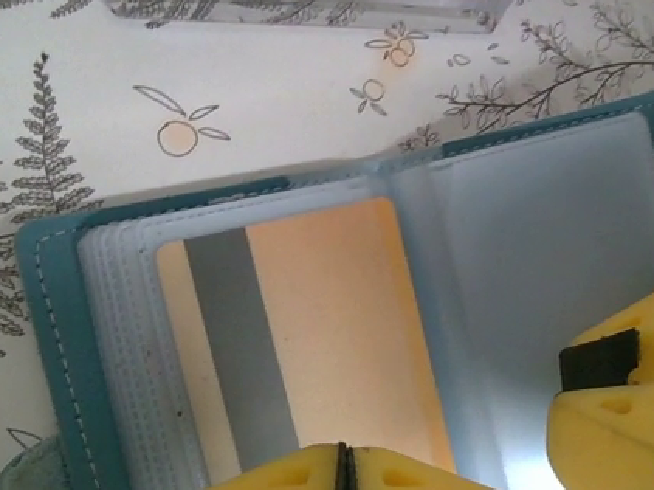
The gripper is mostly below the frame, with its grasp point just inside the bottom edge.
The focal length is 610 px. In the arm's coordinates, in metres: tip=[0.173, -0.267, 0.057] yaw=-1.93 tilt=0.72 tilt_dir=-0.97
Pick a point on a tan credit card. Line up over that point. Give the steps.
Tan credit card: pixel (315, 331)
Going straight down, the gripper lands at: (274, 439)
Offset right in the picture: about 0.009 m
Offset up in the picture: about 0.022 m
Picture right, in the arm's axes = (cos(yaw), sin(yaw)) = (cos(-1.93), sin(-1.93)) = (-0.352, -0.936)
Picture up, in the arm's axes = (-sin(yaw), cos(yaw)) = (0.936, -0.352)
Move = offset right * picture right + offset up * picture up = 0.009 * (-0.352, -0.936) + 0.022 * (0.936, -0.352) = (0.017, -0.016) m
Goal = tip + move = (0.173, -0.267) + (0.017, -0.016) = (0.190, -0.283) m
Distance to move = sqrt(0.017^2 + (-0.016)^2) = 0.023 m
Already lined up (within 0.02 m)? 0.023 >= 0.02, so no
